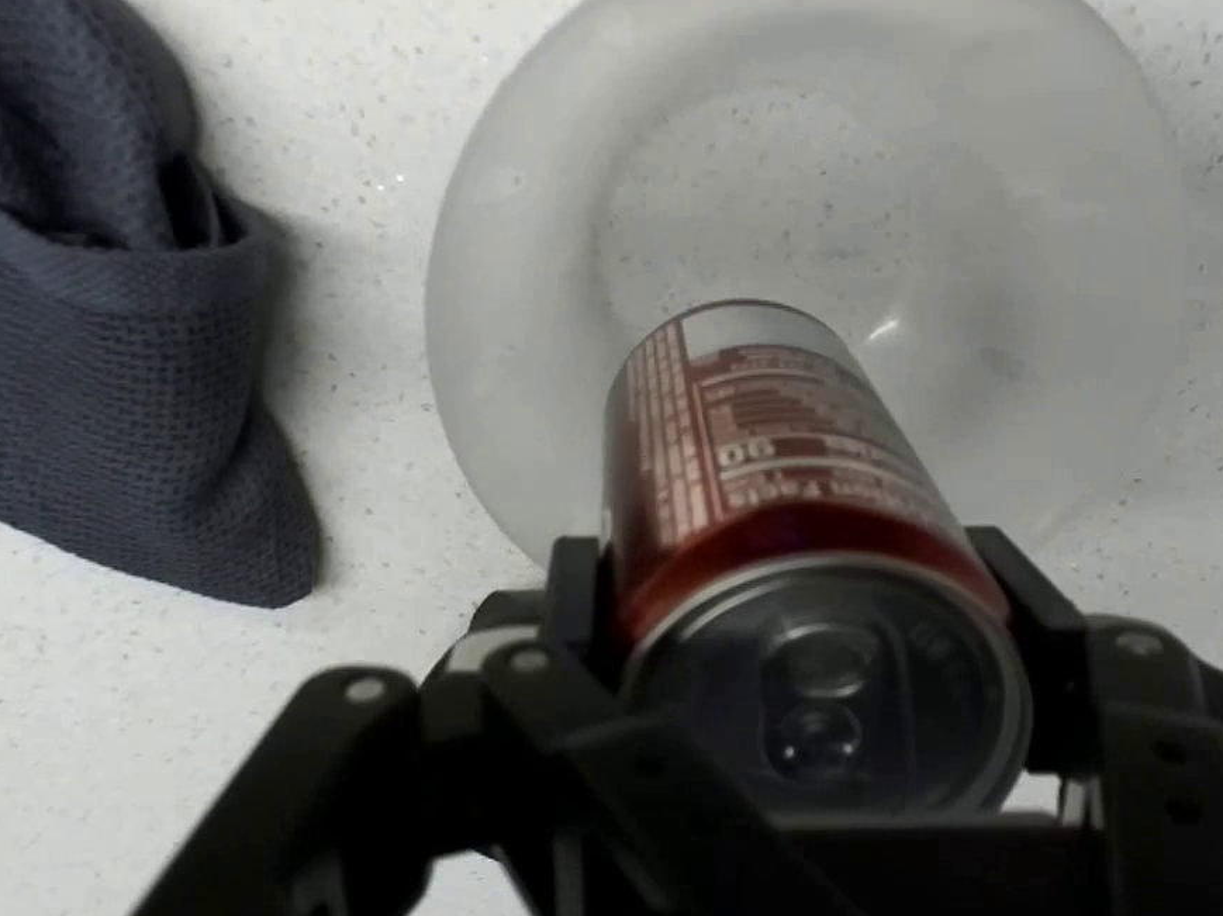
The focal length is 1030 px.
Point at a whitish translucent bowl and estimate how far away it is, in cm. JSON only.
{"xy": [508, 268], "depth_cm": 27.6}
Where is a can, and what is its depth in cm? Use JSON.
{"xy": [776, 421], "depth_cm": 14.9}
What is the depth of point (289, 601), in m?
0.393
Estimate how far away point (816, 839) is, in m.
0.096
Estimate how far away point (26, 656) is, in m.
0.432
